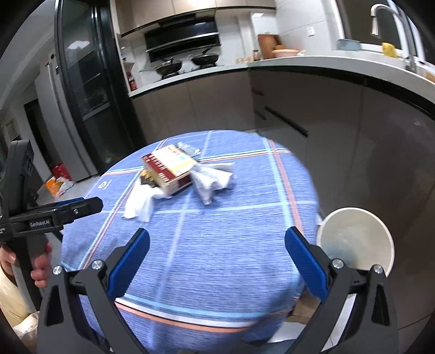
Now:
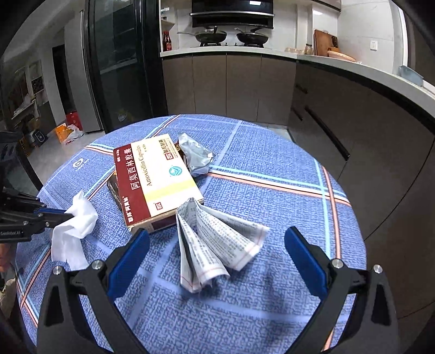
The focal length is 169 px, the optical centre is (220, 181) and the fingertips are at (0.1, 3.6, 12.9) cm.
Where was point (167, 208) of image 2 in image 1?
[183, 172]
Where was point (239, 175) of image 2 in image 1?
[217, 157]
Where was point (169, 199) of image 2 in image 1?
[183, 168]
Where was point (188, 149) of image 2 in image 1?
[184, 149]
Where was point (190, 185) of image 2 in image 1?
[192, 161]
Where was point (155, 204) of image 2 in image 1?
[177, 171]
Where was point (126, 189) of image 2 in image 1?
[158, 170]
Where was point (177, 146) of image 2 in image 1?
[179, 148]
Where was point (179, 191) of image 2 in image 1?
[187, 165]
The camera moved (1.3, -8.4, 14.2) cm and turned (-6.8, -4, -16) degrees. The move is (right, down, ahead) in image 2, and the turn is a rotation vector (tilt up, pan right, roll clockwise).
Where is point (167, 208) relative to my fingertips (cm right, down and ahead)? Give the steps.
Match in image 1: (183, 172)
Lens distortion: small
Without the rotation = (183, 172) rotated by (6.8, 4, 16) degrees = (201, 144)
Shift in y = 144 - 208 = -64 px
Pixels from centre = 144 - 181 = -37 px
Depth = (focal length · move down - pixels from centre · move ahead) / shift = (169 · (-8.4) - (-37) · 14.2) / (-64) = (-1419.6 - (-525.4)) / (-64) = -894.2 / (-64) = 14.0 cm
Right of the camera ≈ -4.7 cm
Down from the camera ≈ 2.4 cm
Offset = (right, down, depth) - fingertips = (-4.7, 2.4, 14.0) - (0.1, 3.6, 12.9) = (-4.8, -1.2, 1.1) cm
Is that point where the fingertips would close? maybe
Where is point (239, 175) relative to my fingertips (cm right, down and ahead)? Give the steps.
Match in image 1: (217, 157)
Lens distortion: small
Without the rotation = (217, 157) rotated by (6.8, 4, 16) degrees = (238, 138)
Shift in y = 138 - 175 = -37 px
Pixels from centre = 138 - 181 = -43 px
Depth = (focal length · move down - pixels from centre · move ahead) / shift = (169 · (-8.4) - (-43) · 14.2) / (-37) = (-1419.6 - (-610.6)) / (-37) = -809 / (-37) = 21.9 cm
Right of the camera = (x - centre x) · depth / focal length = (239 - 220) · 21.9 / 169 = 2.5 cm
Down from the camera = (y - centre y) · depth / focal length = (175 - 181) · 21.9 / 169 = -0.8 cm
Offset = (right, down, depth) - fingertips = (2.5, -0.8, 21.9) - (0.1, 3.6, 12.9) = (2.4, -4.4, 9.0) cm
Is that point where the fingertips would close? no
